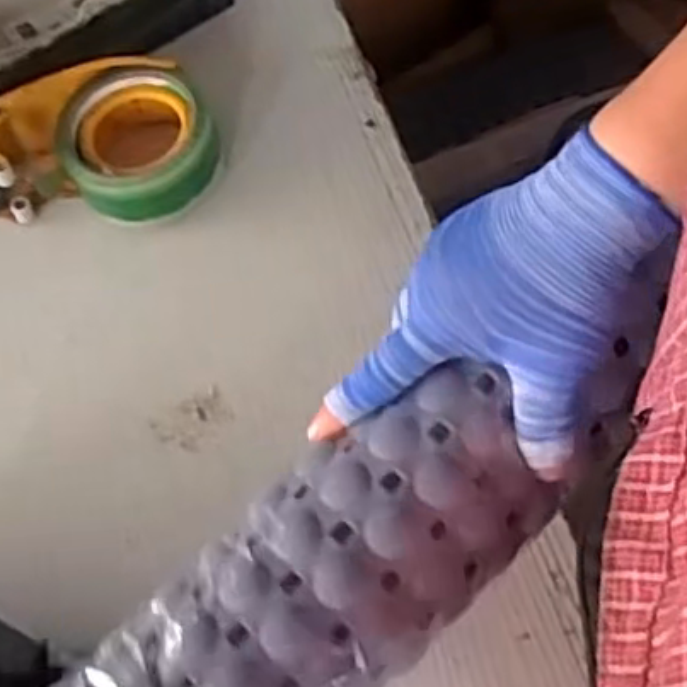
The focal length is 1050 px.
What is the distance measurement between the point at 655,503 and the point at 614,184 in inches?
6.39

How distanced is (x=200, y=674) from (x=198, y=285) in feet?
0.885

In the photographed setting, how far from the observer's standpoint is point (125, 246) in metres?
0.659

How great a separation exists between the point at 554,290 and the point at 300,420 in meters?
0.221

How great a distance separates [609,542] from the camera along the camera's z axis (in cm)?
30.6

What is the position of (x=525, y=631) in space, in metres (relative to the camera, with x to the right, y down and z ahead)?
(0.094, 0.148, 0.543)

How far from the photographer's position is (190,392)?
618mm

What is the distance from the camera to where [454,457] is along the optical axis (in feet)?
1.495

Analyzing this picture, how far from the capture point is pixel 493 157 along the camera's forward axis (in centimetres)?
132.6

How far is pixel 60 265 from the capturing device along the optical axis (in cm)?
66.4

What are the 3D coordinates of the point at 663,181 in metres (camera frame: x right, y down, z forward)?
(0.127, -0.064, 0.409)

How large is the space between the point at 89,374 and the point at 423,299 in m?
0.255

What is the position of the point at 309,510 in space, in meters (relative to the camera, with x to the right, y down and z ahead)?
(-0.014, 0.072, 0.458)

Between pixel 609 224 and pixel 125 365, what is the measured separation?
1.044 ft

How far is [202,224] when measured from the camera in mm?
665

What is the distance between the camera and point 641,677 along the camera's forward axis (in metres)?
0.281

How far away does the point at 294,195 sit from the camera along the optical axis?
67.8cm

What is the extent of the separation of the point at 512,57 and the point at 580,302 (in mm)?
1015
